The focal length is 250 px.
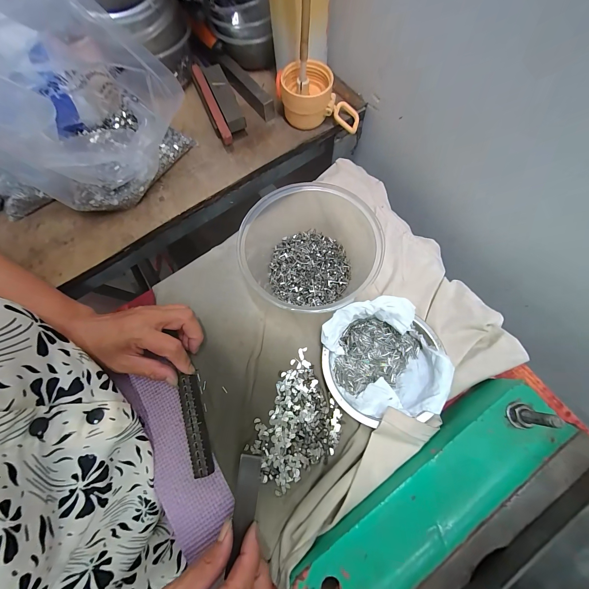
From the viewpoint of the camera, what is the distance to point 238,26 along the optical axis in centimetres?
32.9

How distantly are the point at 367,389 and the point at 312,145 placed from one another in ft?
1.090

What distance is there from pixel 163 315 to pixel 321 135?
0.316 metres

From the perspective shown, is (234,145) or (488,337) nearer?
(488,337)

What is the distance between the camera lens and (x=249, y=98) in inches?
13.96

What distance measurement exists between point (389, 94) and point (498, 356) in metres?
0.339

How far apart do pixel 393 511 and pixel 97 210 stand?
0.441m

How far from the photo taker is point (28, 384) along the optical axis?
17.8 centimetres

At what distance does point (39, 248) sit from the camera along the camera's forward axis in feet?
1.016

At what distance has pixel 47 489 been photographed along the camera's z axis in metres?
0.178

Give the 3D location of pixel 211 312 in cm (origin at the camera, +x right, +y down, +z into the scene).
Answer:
(-10.1, 2.2, 30.6)

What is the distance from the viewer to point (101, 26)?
11.64 inches

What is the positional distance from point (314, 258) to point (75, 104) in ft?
1.120

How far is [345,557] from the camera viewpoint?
19.3cm

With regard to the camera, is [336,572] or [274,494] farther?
[274,494]

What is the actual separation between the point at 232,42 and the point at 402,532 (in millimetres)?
572

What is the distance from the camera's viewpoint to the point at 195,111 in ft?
1.199

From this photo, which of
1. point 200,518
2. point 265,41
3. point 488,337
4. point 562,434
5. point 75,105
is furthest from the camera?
point 265,41

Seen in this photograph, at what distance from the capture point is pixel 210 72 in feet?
1.132

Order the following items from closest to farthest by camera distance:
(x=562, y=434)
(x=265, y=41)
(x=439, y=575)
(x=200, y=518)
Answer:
(x=439, y=575), (x=562, y=434), (x=200, y=518), (x=265, y=41)

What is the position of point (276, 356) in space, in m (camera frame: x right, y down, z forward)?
(-0.020, 0.070, 0.285)

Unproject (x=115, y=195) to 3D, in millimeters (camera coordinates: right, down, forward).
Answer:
(-216, -120, 305)

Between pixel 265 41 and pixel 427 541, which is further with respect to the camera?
pixel 265 41
